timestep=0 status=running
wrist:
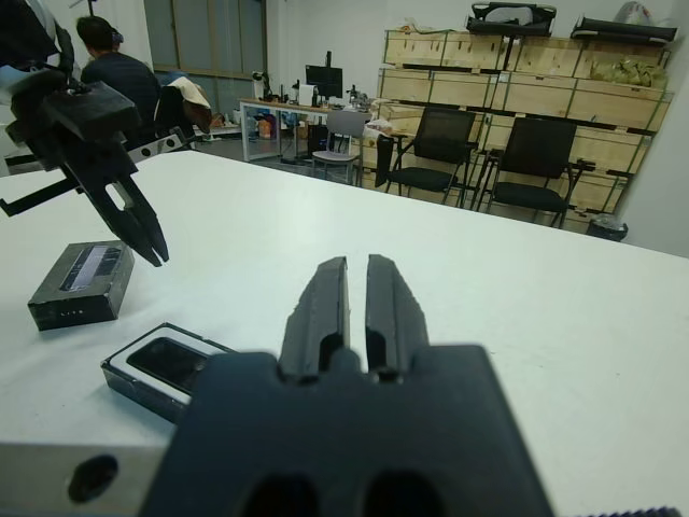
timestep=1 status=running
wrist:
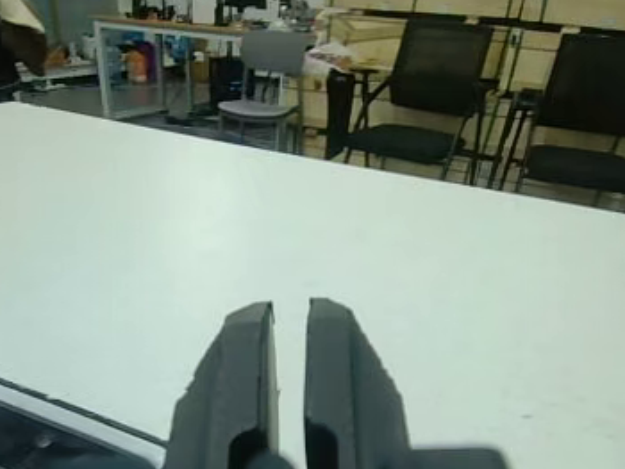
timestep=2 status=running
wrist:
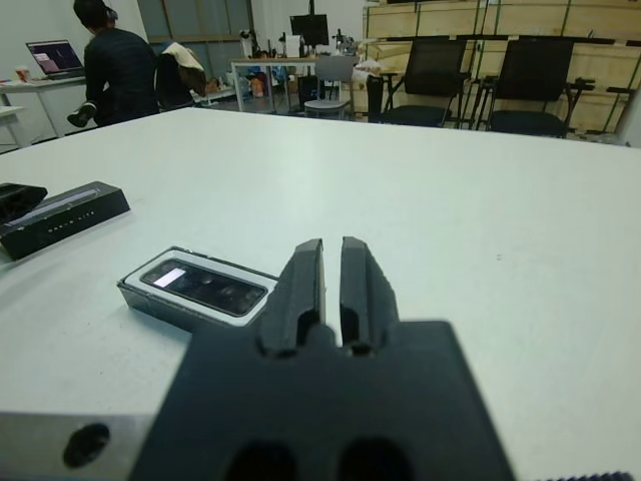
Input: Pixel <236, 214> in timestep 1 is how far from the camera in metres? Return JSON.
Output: {"result_m": 0.51}
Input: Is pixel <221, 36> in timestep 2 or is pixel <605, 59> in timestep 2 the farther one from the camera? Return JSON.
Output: {"result": "pixel <221, 36> in timestep 2"}
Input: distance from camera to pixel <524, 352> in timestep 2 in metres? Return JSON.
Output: {"result_m": 0.17}
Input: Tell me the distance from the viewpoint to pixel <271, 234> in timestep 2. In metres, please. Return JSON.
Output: {"result_m": 0.29}
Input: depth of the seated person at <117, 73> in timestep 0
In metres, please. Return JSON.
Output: {"result_m": 1.96}
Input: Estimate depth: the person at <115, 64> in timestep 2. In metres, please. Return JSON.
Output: {"result_m": 1.91}
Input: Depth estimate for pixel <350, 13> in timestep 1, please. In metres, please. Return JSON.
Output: {"result_m": 3.71}
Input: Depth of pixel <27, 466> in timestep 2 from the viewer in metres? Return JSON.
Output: {"result_m": 0.12}
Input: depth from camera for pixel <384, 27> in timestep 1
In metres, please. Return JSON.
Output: {"result_m": 3.61}
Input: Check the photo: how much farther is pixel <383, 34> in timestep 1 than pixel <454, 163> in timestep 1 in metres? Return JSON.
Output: {"result_m": 0.51}
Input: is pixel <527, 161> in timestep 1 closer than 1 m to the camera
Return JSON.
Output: {"result": false}
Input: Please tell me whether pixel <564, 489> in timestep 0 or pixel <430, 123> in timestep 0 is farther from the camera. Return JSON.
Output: {"result": "pixel <430, 123> in timestep 0"}
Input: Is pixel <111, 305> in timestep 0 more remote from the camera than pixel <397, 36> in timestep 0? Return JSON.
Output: {"result": false}
